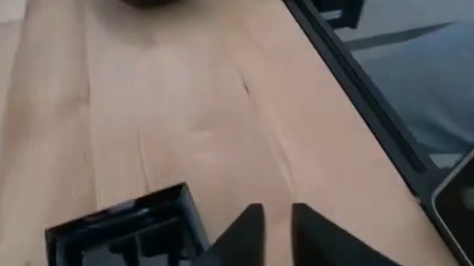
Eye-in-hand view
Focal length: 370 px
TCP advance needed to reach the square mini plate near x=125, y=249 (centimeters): 3.6
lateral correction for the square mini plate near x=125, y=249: left
